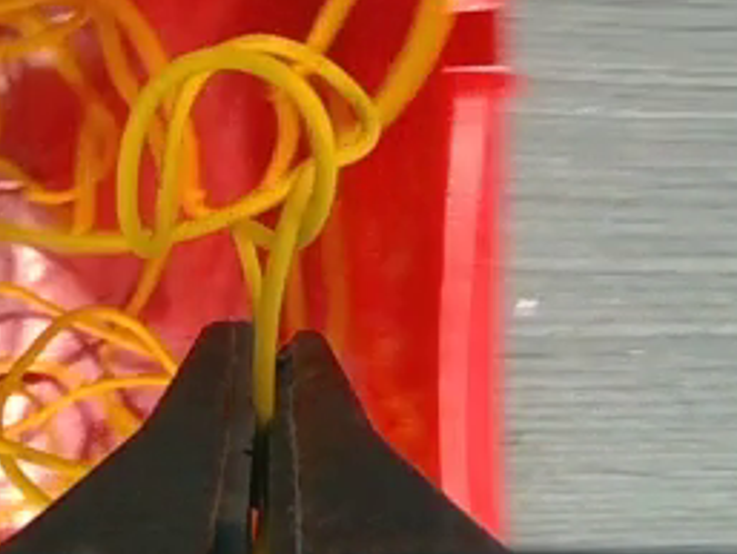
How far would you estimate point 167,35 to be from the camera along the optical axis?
0.225m

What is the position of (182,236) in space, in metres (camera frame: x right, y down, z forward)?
(-0.033, -0.007, 0.214)

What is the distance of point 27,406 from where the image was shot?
0.235 metres

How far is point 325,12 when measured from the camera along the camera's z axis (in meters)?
0.186

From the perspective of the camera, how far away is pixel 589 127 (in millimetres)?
252

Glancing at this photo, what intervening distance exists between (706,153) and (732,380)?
50 mm

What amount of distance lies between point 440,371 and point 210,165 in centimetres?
7.2

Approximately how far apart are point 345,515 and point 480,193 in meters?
0.089

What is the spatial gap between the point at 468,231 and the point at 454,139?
0.52 inches

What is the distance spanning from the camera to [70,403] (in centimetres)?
23.4

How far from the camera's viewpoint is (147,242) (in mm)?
221

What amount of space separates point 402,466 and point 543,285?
0.163 metres

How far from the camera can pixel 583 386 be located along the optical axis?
266mm

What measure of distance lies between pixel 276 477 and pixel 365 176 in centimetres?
10.2

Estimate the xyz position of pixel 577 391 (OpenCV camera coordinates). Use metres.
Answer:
(0.043, 0.024, 0.266)

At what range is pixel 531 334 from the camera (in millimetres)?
261

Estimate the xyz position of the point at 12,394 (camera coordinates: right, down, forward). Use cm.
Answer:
(-6.8, 2.2, 23.4)

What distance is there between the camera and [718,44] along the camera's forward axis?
0.251 m
